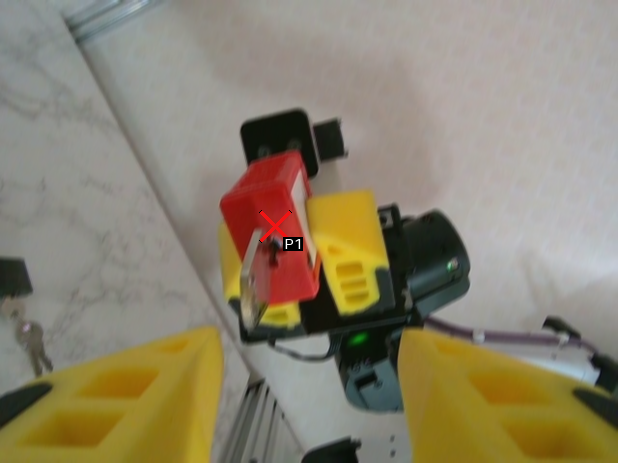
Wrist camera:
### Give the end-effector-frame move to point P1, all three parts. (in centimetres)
It needs 1.1 cm to the left, 2.0 cm up and 2.7 cm forward.

